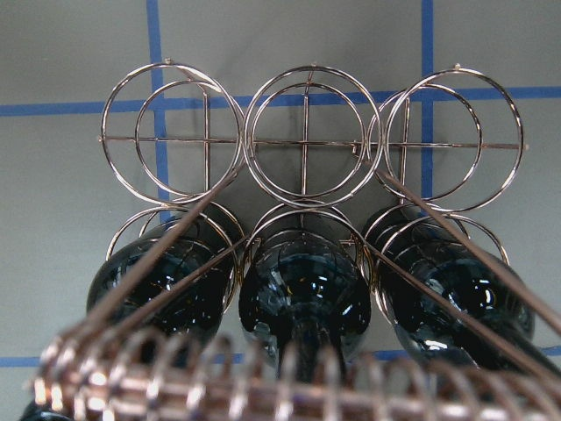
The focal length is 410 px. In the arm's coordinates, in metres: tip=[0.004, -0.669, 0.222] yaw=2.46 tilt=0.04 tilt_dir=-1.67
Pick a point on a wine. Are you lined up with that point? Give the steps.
Wine: at (304, 294)
Spot straight below the gripper: (313, 360)
Gap right in the image ≈ -0.002 m
Gap up in the image ≈ 0.018 m
Image right, in the arm's axes = (cos(yaw), sin(yaw)) = (cos(2.46), sin(2.46)) = (-0.777, 0.630)
Image up, in the arm's axes = (-sin(yaw), cos(yaw)) = (-0.630, -0.777)
Move = gap right × image right + gap up × image up = -0.002 × (-0.777, 0.630) + 0.018 × (-0.630, -0.777) = (-0.010, -0.015) m
Target = tip + move = (0.004, -0.669) + (-0.010, -0.015) = (-0.006, -0.684) m
Length of the move = √((-0.010)² + (-0.015)²) = 0.018 m
Lined up (within 0.02 m)? 0.018 < 0.02, so yes
